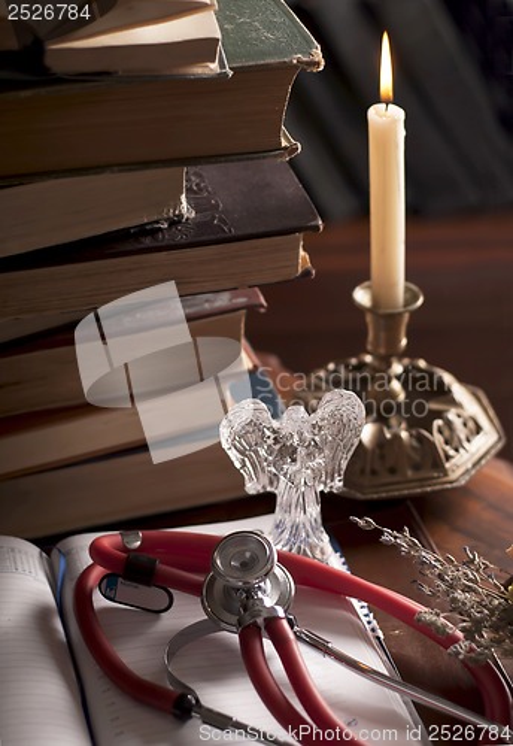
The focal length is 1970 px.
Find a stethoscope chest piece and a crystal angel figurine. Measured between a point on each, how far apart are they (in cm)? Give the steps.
Stethoscope chest piece: pixel (245, 579), depth ≈ 102.7 cm
Crystal angel figurine: pixel (296, 463), depth ≈ 107.4 cm
Offset in the image plane ≈ 6.5 cm
Depth offset = 107.4 − 102.7 = 4.7 cm
Distance = √(offset in the image plane² + depth offset²) = √(6.5² + 4.7²) = 8.0 cm
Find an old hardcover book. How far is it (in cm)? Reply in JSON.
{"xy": [139, 46], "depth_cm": 101.3}
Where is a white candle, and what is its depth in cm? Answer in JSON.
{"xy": [388, 194], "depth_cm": 113.6}
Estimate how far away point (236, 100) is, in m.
1.071
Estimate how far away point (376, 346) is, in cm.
118.4
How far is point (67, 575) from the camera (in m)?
1.090
